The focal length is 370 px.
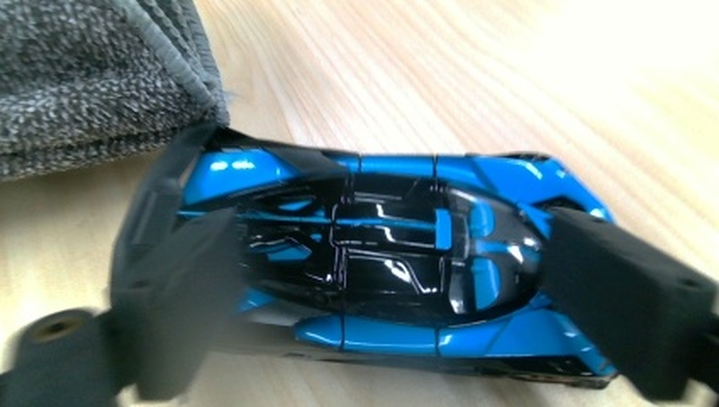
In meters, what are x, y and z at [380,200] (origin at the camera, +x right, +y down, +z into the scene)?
(0.006, -0.001, 0.103)

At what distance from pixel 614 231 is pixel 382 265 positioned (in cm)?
5.2

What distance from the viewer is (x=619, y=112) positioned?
0.512 feet

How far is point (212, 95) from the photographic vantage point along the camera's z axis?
0.409ft

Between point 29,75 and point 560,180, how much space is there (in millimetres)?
168

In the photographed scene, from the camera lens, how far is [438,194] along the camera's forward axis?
10.6cm

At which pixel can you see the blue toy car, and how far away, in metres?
(382, 246), 0.097 metres

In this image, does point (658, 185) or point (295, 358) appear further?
point (658, 185)

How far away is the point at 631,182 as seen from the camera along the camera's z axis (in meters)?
0.14

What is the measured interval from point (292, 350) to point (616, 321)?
7.6 cm

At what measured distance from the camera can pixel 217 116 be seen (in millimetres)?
129

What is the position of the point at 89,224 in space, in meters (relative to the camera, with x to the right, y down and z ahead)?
(-0.105, 0.008, 0.142)

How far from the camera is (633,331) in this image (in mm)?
64

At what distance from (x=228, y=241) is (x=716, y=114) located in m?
0.20

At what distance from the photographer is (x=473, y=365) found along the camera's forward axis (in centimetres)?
9.3

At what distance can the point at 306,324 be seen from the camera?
0.10 m

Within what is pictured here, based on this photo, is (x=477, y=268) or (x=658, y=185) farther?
(x=658, y=185)
